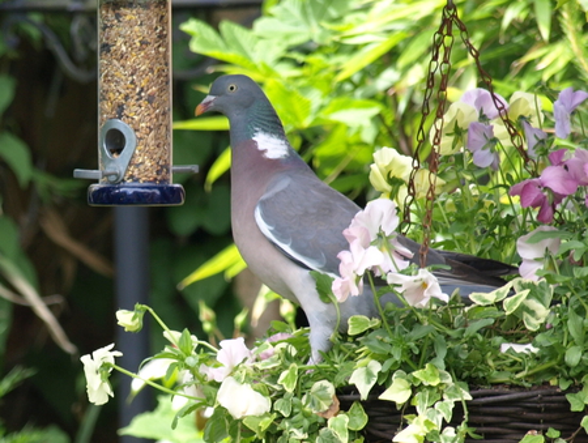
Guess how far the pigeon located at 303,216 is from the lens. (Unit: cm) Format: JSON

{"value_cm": 110.2}

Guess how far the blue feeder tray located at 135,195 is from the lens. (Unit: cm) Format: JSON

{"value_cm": 122.4}

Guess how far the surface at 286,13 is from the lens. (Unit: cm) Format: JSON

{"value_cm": 167.8}

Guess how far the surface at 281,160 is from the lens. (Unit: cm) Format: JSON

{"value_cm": 116.8}

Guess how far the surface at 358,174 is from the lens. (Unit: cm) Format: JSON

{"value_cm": 162.3}

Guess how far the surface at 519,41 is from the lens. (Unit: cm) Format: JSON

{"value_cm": 152.0}

